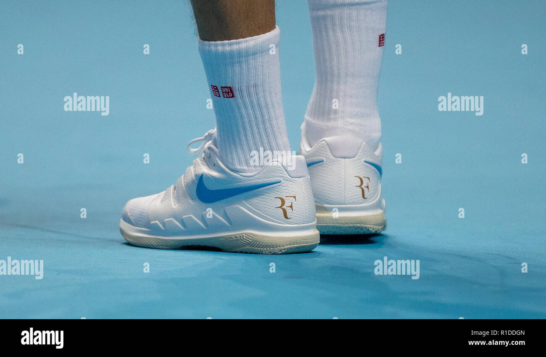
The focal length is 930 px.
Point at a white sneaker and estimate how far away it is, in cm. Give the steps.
Location: (227, 209)
Endpoints: (123, 214), (313, 204)
Apparent size = √((313 - 123)² + (214 - 204)²) = 190 px
Real size ≈ 24.5 cm
Depth = focal length · real size / apparent size = 930 · 24.5 / 190 = 119.9 cm
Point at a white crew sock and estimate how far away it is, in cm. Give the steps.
Location: (245, 97)
Endpoints: (240, 39), (252, 170)
Apparent size = √((252 - 240)² + (170 - 39)²) = 132 px
Real size ≈ 16.5 cm
Depth = focal length · real size / apparent size = 930 · 16.5 / 132 = 116.2 cm
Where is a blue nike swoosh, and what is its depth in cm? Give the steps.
Location: (224, 192)
Endpoints: (198, 194), (279, 182)
Apparent size = √((279 - 198)² + (194 - 182)²) = 82 px
Real size ≈ 10.7 cm
Depth = focal length · real size / apparent size = 930 · 10.7 / 82 = 121.4 cm
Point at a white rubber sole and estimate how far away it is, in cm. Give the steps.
Location: (226, 240)
Endpoints: (124, 237), (318, 244)
Apparent size = √((318 - 124)² + (244 - 237)²) = 194 px
Real size ≈ 24.8 cm
Depth = focal length · real size / apparent size = 930 · 24.8 / 194 = 118.9 cm
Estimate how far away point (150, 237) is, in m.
1.25
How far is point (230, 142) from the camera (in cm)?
119.1
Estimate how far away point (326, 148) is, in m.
1.30
